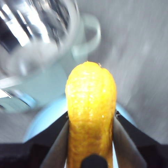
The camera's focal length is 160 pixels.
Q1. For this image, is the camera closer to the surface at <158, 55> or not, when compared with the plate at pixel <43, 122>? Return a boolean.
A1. False

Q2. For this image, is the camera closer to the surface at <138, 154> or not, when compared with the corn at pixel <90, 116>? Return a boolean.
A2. True

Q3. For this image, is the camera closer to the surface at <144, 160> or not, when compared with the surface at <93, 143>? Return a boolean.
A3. True

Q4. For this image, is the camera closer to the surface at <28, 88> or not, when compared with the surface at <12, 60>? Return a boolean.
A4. True

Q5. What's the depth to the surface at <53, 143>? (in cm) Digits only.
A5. 8.2

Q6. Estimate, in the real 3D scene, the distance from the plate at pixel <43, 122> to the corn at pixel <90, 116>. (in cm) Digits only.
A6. 22.5

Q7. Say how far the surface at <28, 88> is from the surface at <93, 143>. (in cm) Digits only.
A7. 16.2

